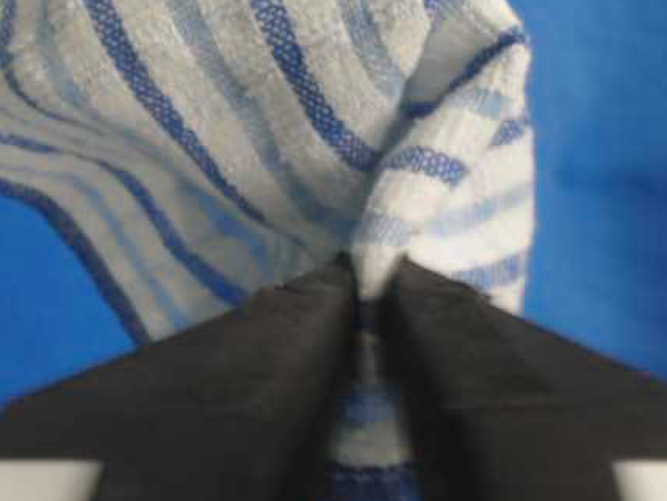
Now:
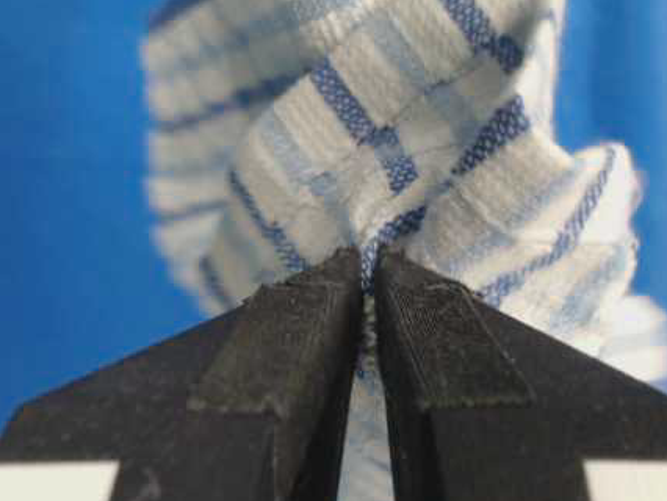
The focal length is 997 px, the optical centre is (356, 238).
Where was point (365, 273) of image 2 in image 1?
moved
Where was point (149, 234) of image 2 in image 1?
hidden
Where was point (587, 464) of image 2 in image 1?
on the gripper
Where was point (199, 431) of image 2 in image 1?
on the gripper
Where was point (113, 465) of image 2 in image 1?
on the gripper
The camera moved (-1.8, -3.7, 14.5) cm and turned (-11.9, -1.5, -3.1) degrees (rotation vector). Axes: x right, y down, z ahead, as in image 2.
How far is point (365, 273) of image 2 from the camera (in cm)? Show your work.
In image 1: it moved, so can't triangulate
Estimated depth ≈ 15.0 cm
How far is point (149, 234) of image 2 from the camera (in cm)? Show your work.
In image 1: hidden, so can't triangulate
Estimated depth ≈ 40.4 cm
